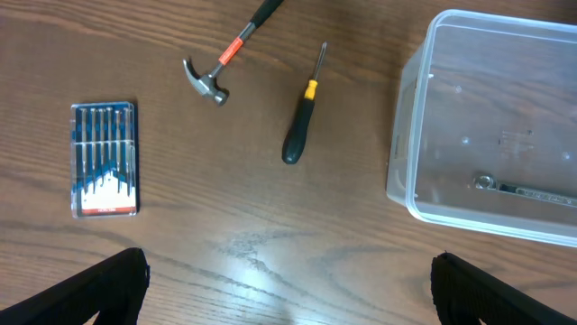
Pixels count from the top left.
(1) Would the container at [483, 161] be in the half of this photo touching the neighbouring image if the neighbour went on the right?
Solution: yes
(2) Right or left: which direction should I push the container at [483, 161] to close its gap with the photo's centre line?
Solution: left
